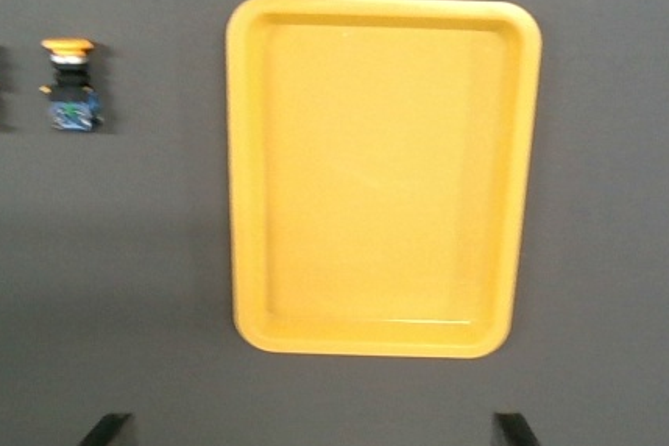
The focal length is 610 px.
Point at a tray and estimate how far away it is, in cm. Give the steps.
Pixel: (378, 175)
Edges: (229, 171), (525, 182)
Size in pixels = sqrt((525 - 229)^2 + (182 - 171)^2) = 296 px
Physical size ≈ 26.8 cm
Distance from the camera = focal length * physical size / size in pixels = 610 * 26.8 / 296 = 55.2 cm
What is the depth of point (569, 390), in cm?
63.7
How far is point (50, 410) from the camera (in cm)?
65.9
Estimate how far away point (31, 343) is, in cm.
63.6
